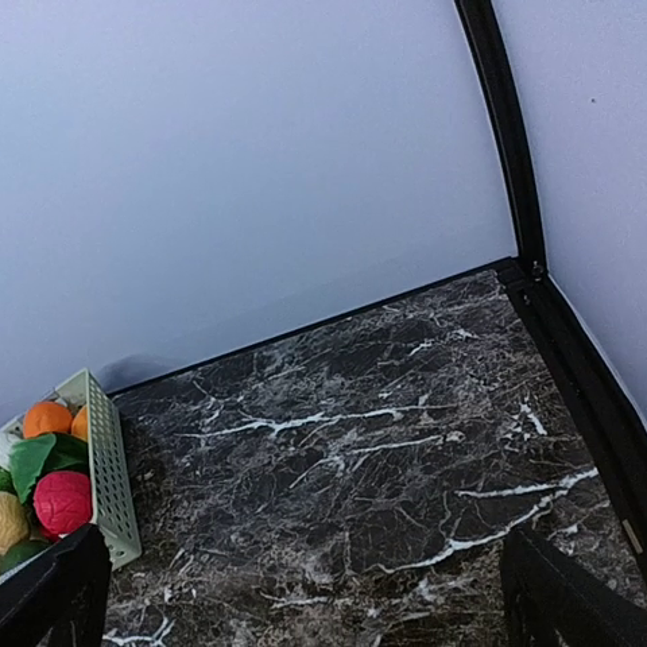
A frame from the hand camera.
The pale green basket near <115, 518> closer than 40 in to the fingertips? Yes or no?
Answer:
yes
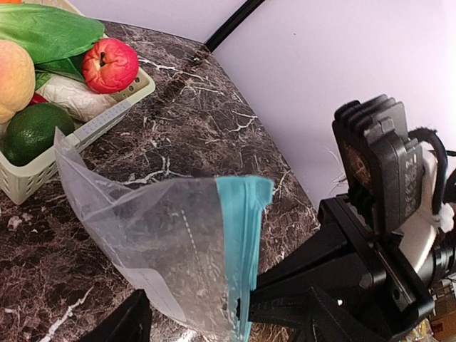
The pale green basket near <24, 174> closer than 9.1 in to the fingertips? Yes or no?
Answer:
yes
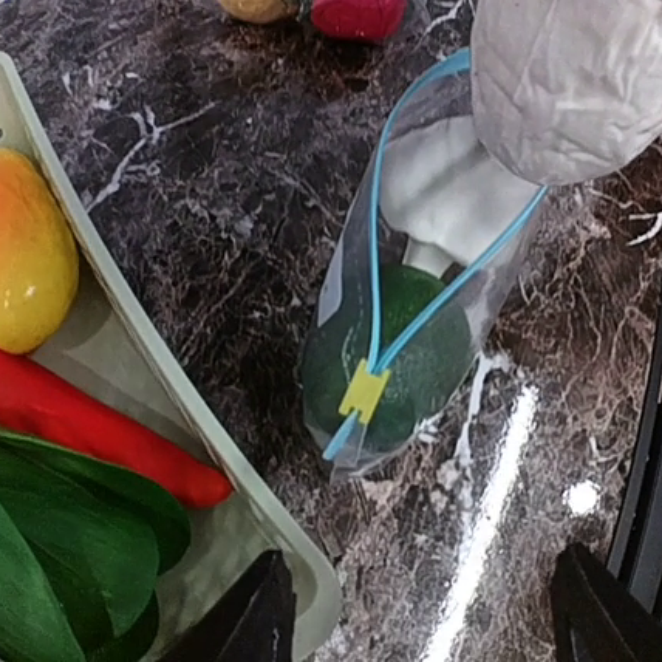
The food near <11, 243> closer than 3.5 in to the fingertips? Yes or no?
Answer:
no
